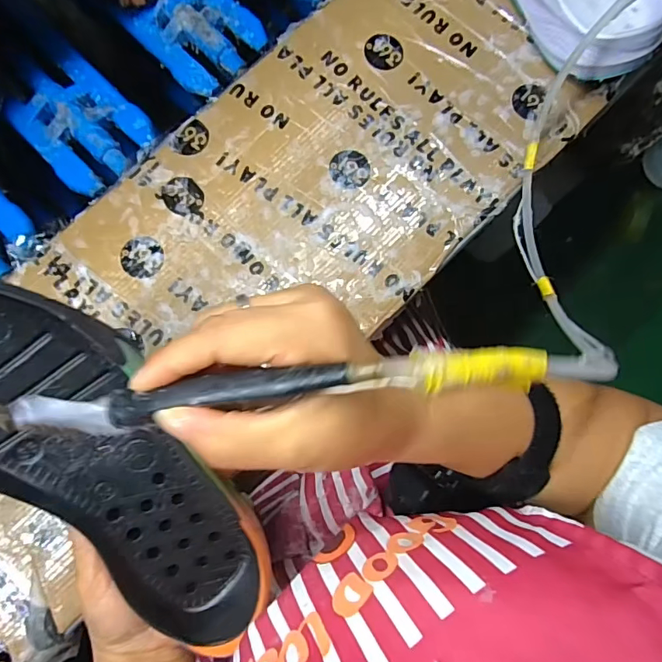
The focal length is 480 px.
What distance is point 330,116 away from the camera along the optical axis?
406 millimetres

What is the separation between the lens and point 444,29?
423 millimetres

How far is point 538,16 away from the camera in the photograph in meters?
0.409

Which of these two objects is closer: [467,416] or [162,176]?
[467,416]

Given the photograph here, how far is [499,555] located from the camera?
207mm

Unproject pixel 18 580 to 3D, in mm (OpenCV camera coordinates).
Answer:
(-228, 182, 346)

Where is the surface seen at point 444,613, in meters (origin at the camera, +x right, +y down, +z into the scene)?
(0.046, 0.115, 0.190)

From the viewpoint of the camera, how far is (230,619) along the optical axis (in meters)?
0.285

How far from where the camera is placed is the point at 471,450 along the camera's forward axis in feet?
0.743

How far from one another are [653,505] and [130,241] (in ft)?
1.279

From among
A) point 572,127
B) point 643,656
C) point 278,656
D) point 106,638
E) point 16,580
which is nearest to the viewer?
point 643,656

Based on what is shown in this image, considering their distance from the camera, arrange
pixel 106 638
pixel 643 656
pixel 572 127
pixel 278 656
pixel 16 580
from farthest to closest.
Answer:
pixel 572 127 → pixel 16 580 → pixel 106 638 → pixel 278 656 → pixel 643 656

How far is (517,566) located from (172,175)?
367 mm

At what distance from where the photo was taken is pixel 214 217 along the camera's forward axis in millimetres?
392

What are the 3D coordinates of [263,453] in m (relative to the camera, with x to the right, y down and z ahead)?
(-0.024, 0.044, 0.172)

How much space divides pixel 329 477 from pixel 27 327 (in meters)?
0.223

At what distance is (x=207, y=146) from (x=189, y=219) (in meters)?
0.065

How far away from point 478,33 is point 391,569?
438 mm

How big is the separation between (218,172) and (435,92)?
19.8cm

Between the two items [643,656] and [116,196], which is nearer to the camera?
[643,656]

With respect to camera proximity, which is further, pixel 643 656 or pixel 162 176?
pixel 162 176

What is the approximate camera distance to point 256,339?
6.62 inches

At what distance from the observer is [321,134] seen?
1.324 ft
